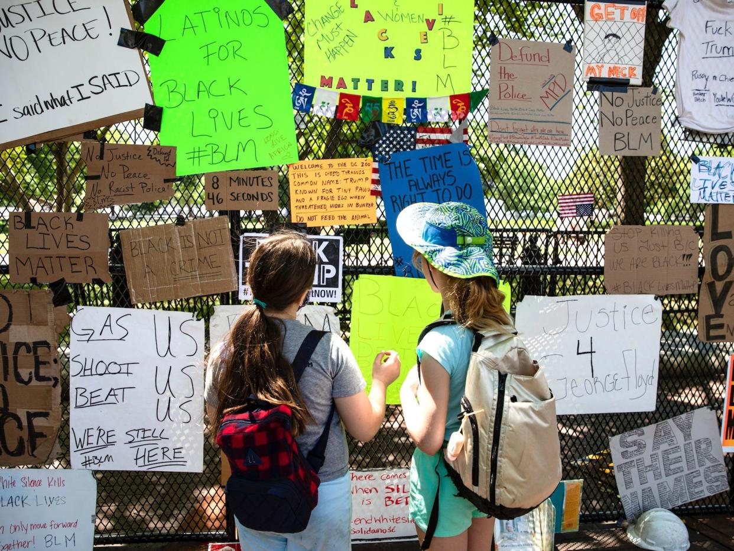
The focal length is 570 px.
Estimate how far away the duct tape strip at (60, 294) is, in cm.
304.9
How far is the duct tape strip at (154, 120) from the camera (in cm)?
296.7
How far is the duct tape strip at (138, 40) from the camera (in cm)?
292.0
